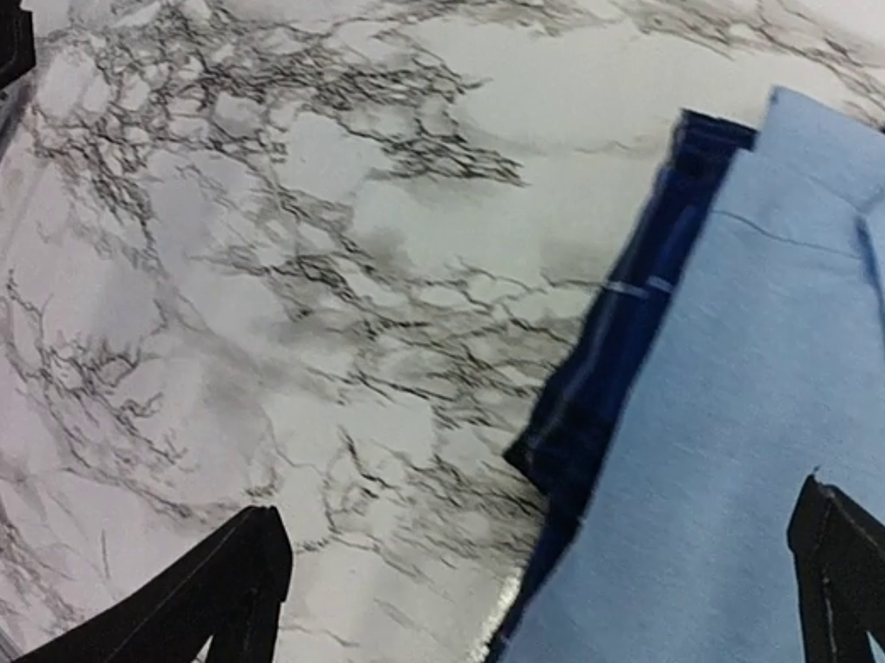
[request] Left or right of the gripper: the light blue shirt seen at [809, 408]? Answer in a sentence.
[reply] Relative to the gripper, the light blue shirt seen at [809, 408] is on the right.
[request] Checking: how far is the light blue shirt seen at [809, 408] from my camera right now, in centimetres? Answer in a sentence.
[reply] In this image, the depth of the light blue shirt seen at [809, 408] is roughly 13.6 centimeters.
